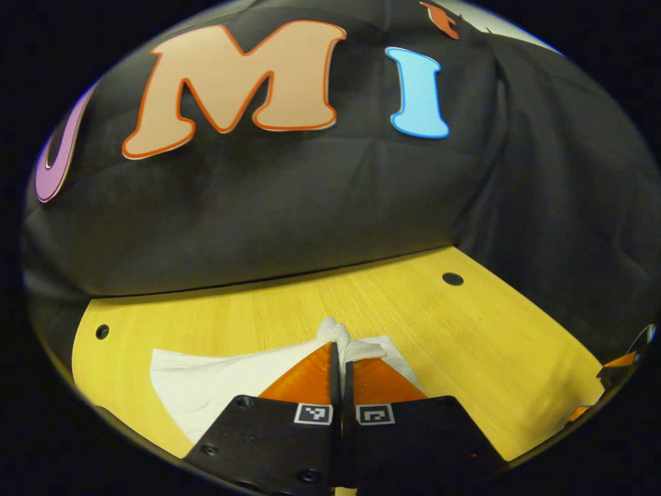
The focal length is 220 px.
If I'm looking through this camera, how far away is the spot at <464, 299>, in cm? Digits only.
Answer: 38
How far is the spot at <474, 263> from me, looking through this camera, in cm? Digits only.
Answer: 51
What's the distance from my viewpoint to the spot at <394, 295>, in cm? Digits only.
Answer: 41
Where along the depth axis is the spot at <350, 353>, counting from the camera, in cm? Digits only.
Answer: 12
